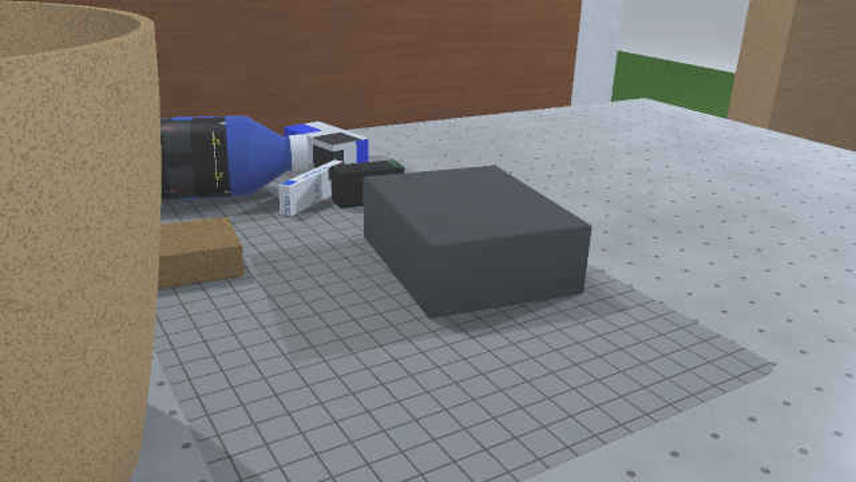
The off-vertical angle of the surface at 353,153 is 0°.
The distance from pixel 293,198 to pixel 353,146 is 0.121 metres.
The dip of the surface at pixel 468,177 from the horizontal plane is 0°.
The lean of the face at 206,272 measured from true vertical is 0°.
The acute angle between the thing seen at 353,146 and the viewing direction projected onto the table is 43°.
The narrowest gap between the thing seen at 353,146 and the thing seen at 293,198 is 0.034 metres.
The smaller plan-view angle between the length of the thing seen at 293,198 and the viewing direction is 25°.
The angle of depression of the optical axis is 23°.
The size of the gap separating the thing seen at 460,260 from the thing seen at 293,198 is 0.066 metres.
